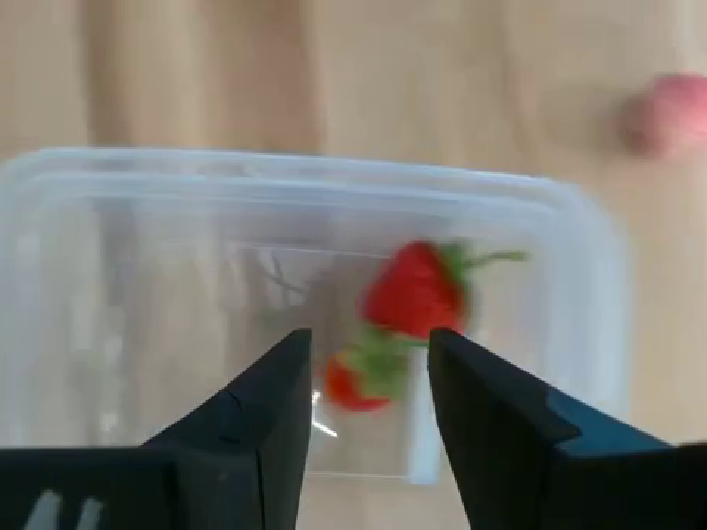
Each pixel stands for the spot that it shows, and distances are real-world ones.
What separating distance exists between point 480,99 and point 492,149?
0.061ft

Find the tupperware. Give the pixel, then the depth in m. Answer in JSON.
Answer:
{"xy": [117, 280], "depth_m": 0.167}

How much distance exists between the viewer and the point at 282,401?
0.069m

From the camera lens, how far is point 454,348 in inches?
3.67

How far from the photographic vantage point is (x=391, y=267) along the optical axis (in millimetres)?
149

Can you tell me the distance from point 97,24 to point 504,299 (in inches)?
7.02

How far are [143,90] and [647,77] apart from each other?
0.182 metres

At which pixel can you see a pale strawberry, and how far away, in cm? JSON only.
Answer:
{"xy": [684, 109], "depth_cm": 15.8}

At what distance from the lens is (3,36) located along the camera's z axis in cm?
16.8

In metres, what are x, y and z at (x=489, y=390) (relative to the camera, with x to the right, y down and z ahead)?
(0.021, 0.020, 0.075)

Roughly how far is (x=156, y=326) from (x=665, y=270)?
18.3 centimetres

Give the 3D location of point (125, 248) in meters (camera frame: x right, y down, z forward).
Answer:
(-0.082, -0.006, 0.167)

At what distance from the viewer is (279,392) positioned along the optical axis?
72 millimetres

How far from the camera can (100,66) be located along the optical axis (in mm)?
169

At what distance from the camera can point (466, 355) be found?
90 millimetres

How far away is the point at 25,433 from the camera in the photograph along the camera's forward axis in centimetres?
16.4
